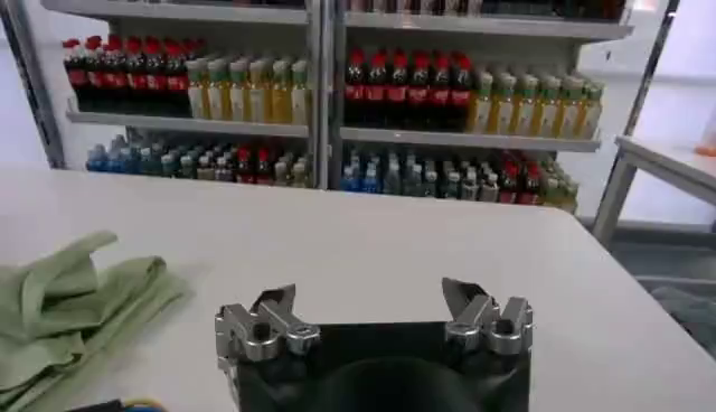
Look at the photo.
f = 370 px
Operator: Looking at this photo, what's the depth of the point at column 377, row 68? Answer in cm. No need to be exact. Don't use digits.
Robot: One hundred twenty-two centimetres.
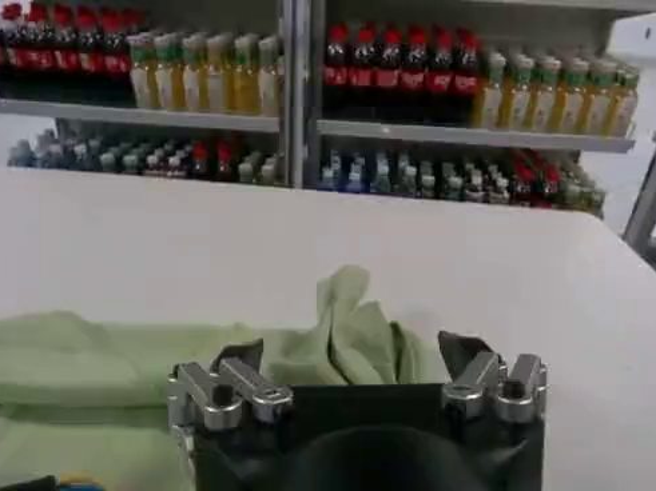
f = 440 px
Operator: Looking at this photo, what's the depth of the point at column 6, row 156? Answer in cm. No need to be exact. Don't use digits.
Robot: Two hundred ten centimetres.
